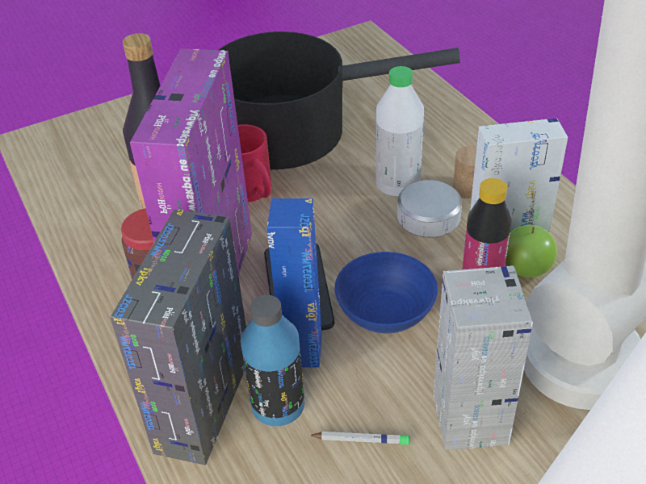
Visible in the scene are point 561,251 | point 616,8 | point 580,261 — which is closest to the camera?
point 616,8

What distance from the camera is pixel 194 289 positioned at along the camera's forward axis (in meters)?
0.767

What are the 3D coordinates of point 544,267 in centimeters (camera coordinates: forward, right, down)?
(102.2, 26.8, 3.1)

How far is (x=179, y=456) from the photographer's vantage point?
0.877 metres

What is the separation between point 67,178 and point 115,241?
16.9 cm

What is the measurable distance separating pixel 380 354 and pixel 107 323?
13.10 inches

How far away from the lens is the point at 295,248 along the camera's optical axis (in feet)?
2.745

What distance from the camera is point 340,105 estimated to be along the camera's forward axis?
124.2 cm

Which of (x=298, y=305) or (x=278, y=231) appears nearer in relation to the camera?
(x=278, y=231)

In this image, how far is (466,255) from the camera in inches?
39.49

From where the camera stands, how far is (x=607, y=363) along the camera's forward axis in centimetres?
89.7

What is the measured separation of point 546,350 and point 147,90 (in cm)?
52.8

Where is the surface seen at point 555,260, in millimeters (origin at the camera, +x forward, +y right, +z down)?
(1076, 296, 23)

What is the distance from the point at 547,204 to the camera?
104.5 cm

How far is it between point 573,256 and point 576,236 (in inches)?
0.99

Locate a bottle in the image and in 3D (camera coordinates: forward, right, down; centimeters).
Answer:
(272, 364), at (83.7, -5.0, 12.1)

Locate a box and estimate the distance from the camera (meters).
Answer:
[522, 167], 1.000 meters

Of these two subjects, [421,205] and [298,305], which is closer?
[298,305]

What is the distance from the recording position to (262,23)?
3241 millimetres
